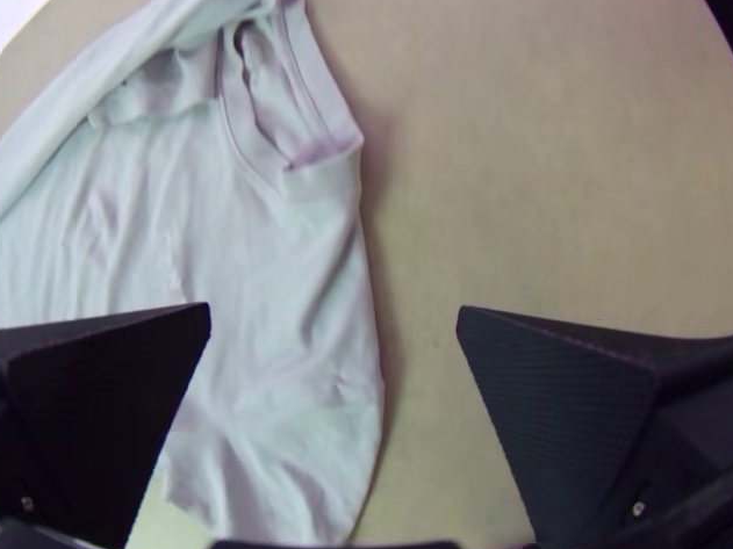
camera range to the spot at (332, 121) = 23.0 centimeters
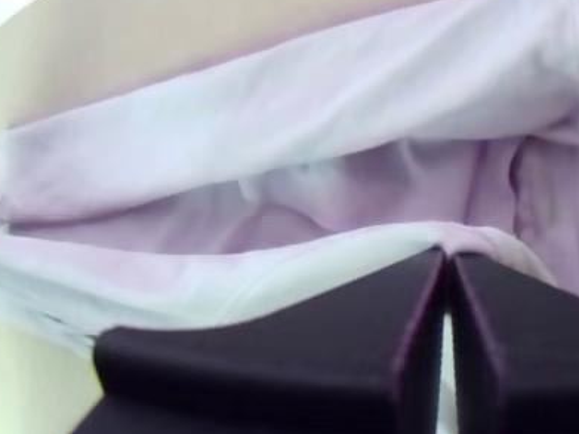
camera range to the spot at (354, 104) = 22.3 centimeters
